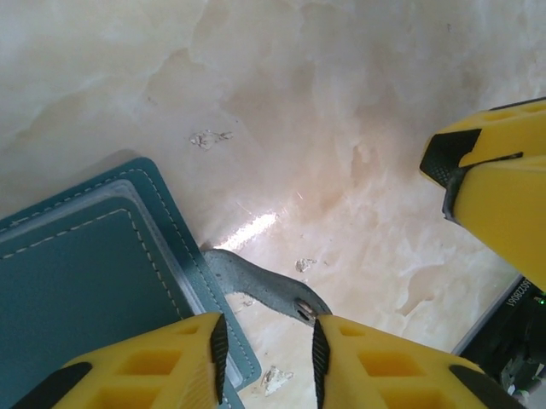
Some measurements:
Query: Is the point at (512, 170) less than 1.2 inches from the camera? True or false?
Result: false
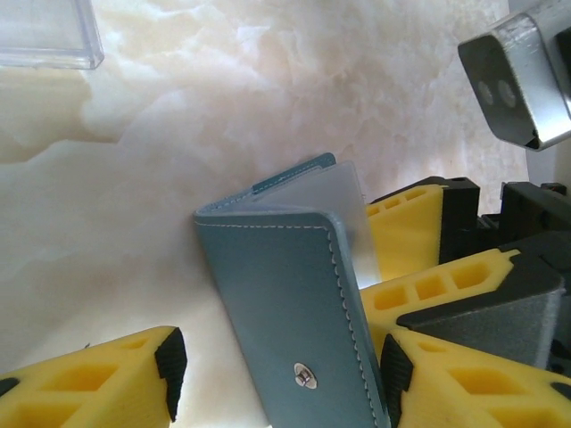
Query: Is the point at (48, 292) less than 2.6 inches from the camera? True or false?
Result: false
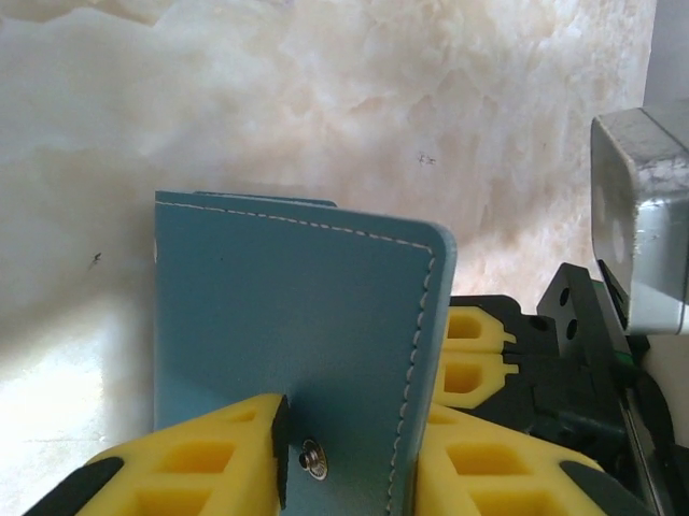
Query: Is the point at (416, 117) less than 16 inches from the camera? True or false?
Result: true
